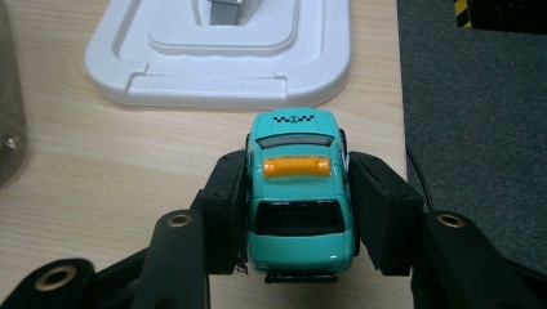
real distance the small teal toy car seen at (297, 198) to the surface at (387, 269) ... 3.1 centimeters.
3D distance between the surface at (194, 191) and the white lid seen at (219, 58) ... 8.7 centimeters.
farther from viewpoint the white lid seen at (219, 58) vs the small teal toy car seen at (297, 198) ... The white lid.
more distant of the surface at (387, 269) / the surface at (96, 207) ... The surface at (96, 207).
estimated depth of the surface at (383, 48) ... 18.5 centimeters.
